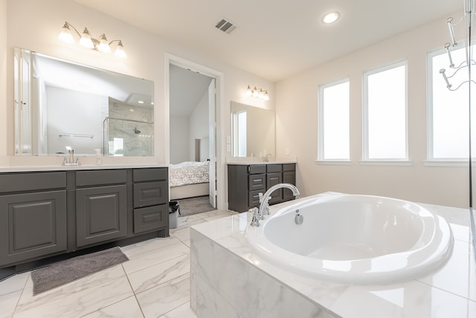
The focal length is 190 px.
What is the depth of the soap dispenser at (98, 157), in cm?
208.4
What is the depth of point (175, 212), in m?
2.449
